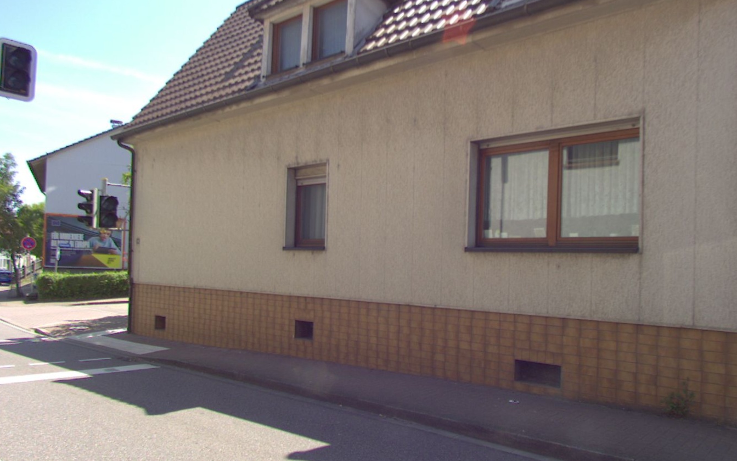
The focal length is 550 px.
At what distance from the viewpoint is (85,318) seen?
17.0m

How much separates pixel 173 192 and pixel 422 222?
21.8 feet

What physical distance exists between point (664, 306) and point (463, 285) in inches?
93.8

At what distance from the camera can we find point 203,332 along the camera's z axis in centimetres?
1101

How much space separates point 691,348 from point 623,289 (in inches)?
32.9

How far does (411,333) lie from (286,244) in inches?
118

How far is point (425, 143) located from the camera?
7619 mm

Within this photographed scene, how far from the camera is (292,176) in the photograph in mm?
9624

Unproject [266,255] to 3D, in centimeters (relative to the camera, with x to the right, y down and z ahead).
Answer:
(-182, 44, 976)

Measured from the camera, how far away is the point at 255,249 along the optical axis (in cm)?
1000

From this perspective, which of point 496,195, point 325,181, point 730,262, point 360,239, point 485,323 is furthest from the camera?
point 325,181

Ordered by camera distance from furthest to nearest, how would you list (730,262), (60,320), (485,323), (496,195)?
1. (60,320)
2. (496,195)
3. (485,323)
4. (730,262)

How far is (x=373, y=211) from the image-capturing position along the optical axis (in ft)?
26.8

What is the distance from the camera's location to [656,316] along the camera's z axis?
219 inches

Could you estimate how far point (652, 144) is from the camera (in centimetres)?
570

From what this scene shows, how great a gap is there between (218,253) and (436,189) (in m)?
5.16

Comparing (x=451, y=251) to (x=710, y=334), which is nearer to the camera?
(x=710, y=334)

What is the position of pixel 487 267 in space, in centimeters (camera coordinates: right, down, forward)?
(149, 45, 685)

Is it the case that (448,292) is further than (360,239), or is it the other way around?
(360,239)

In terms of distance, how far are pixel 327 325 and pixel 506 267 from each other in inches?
130

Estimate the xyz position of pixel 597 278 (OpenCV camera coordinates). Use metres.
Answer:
(2.51, 0.51, 5.98)

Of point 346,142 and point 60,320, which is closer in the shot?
point 346,142

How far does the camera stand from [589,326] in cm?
601
